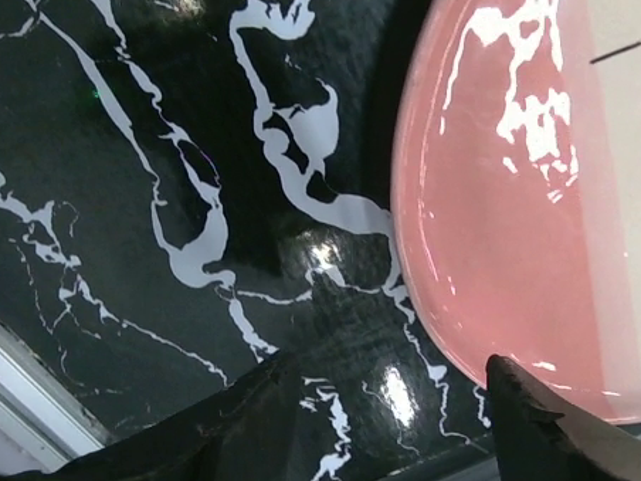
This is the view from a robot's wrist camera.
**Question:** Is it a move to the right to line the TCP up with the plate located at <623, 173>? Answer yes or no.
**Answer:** yes

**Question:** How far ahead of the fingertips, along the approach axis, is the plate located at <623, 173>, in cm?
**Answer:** 5.4 cm

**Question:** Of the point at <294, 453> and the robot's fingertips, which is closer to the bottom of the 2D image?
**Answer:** the point at <294, 453>

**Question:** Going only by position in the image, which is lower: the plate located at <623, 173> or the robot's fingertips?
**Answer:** the robot's fingertips

